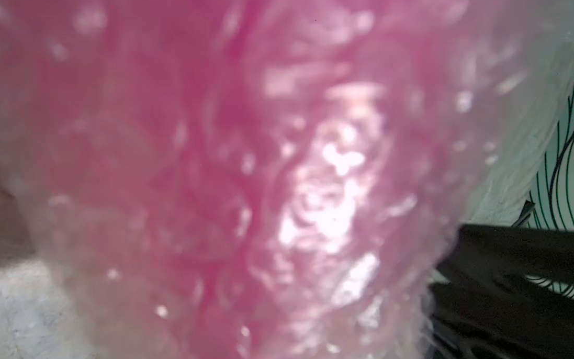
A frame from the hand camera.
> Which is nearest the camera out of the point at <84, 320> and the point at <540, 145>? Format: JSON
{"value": "point at <84, 320>"}
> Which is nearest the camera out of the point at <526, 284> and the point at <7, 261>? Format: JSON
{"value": "point at <7, 261>"}
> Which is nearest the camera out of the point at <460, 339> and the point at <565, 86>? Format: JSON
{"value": "point at <460, 339>"}
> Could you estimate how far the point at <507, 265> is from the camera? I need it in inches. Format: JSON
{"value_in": 4.8}
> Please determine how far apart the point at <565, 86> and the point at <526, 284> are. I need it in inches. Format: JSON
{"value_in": 17.6}
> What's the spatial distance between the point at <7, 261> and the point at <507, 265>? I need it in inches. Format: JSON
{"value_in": 5.9}
